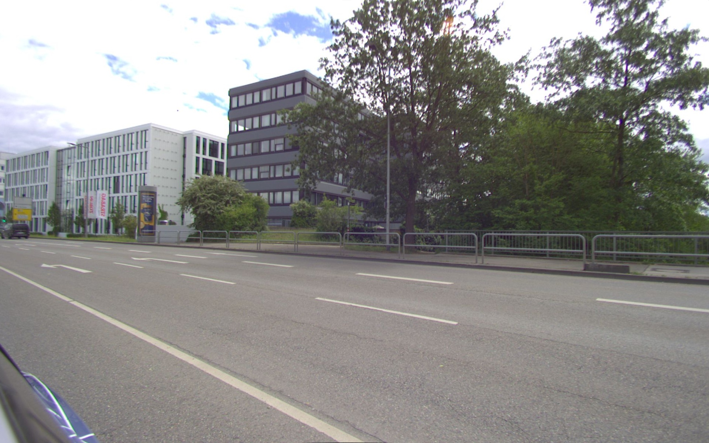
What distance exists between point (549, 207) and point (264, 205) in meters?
21.3

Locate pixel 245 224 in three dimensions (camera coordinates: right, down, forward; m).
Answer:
(-8.10, 0.34, 28.76)

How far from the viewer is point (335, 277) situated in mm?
10655

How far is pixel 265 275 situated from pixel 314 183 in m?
11.3

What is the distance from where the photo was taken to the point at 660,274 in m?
9.43

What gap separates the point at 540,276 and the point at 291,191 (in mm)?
38166

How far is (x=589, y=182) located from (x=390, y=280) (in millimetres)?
13081

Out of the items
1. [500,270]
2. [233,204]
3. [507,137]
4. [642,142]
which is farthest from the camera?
[233,204]

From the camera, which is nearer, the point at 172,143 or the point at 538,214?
the point at 538,214

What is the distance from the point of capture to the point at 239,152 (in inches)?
2102

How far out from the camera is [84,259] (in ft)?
56.9

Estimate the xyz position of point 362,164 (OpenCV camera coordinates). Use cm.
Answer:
(77, -303, 2055)

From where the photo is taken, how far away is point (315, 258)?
53.9 feet

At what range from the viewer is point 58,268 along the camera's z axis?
44.0ft

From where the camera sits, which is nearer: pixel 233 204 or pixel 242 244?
pixel 242 244

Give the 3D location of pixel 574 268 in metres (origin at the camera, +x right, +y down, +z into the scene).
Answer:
(6.76, 1.40, 11.05)

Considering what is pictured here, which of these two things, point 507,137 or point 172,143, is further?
point 172,143

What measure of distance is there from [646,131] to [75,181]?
8786 cm

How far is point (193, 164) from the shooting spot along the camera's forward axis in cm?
6425

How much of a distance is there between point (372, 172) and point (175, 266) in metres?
11.7

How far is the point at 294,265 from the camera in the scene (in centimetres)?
1350

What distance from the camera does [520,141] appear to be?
2227cm

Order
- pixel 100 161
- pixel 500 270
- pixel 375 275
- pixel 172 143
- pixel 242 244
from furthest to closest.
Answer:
pixel 100 161
pixel 172 143
pixel 242 244
pixel 500 270
pixel 375 275
